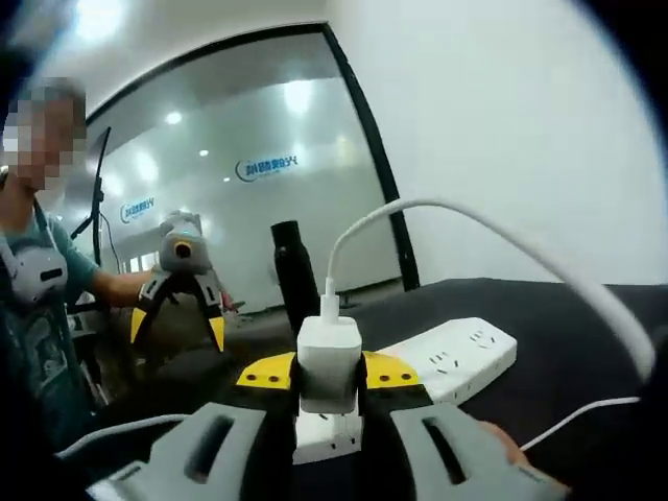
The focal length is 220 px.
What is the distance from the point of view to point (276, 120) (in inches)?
30.61

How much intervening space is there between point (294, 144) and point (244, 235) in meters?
0.397

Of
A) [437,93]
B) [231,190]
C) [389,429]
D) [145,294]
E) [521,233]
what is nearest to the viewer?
[389,429]

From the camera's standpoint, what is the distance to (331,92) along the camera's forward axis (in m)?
0.813

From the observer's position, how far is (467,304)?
321 mm

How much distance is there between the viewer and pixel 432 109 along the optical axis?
0.438 meters

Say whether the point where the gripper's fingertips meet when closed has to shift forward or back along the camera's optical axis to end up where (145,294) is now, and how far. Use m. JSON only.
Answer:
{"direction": "forward", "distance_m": 0.074}

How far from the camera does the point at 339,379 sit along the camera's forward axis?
0.304 ft

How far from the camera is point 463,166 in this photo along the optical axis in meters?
0.411

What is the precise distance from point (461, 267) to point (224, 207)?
804mm

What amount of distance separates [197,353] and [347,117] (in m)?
0.958

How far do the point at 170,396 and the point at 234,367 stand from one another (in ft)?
0.371

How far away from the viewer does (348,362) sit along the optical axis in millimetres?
93

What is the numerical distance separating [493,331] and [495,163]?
1.118ft

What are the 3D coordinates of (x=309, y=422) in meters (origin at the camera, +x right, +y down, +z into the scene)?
(-0.015, 0.111, 0.109)

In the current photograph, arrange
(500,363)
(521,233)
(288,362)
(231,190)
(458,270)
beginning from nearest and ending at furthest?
(288,362) → (500,363) → (521,233) → (458,270) → (231,190)

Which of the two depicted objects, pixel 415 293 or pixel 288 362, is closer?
pixel 288 362

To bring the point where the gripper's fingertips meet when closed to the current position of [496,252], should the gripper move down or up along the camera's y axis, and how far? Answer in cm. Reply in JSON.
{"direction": "up", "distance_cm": 5.1}

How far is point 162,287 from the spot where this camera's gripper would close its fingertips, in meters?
0.265

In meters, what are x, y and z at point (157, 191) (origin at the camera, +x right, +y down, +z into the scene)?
(-0.761, -0.253, 0.703)

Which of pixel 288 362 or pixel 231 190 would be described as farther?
pixel 231 190

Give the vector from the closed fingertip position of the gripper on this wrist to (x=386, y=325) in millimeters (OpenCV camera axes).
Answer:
(79, 71, 219)

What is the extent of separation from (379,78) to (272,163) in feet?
1.714

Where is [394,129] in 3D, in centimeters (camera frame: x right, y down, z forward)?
(21.1, -41.5, 65.9)

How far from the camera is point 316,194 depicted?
0.779 metres

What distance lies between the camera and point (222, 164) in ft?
2.446

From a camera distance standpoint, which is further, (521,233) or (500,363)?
(521,233)
